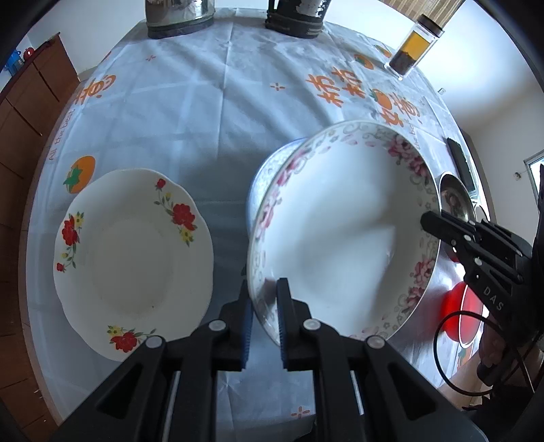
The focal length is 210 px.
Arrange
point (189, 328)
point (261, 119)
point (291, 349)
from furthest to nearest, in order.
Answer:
point (261, 119) > point (189, 328) > point (291, 349)

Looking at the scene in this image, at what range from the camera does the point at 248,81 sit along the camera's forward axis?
237 mm

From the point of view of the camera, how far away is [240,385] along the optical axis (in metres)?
0.161

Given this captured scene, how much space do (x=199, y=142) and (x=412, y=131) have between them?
0.366 m

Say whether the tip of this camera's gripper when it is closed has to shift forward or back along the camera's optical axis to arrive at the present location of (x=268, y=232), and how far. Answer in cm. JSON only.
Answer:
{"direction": "back", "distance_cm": 1.9}

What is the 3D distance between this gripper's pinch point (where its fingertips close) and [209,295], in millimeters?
47

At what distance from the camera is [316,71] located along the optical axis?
0.268 metres

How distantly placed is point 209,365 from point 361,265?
0.450 ft

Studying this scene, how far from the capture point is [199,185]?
0.195m

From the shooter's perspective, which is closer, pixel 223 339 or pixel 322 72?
pixel 223 339

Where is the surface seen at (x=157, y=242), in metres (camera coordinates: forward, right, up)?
(0.174, -0.100, -0.009)

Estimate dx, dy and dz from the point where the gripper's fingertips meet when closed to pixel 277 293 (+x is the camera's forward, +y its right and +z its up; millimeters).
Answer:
(-25, 6, 3)

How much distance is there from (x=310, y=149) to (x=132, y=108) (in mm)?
259

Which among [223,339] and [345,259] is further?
[345,259]

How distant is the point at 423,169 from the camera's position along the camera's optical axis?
0.125 m

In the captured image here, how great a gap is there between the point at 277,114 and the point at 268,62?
5.17 inches

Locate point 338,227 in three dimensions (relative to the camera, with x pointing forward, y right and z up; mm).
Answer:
(140, 51, 4)

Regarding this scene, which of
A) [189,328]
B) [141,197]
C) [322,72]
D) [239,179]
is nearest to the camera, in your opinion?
[189,328]

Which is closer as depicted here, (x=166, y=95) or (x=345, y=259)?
(x=345, y=259)

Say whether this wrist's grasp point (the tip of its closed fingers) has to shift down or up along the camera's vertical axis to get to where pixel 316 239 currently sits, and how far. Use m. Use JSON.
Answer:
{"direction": "up", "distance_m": 0.030}

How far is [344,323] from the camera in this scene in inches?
5.86

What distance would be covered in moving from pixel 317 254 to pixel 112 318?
194mm

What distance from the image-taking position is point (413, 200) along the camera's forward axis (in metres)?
0.144

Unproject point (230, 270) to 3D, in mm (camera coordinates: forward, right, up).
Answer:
(184, -33, -35)

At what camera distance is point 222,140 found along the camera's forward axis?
21.0cm

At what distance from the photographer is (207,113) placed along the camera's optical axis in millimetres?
215

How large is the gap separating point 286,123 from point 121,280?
9.95 inches
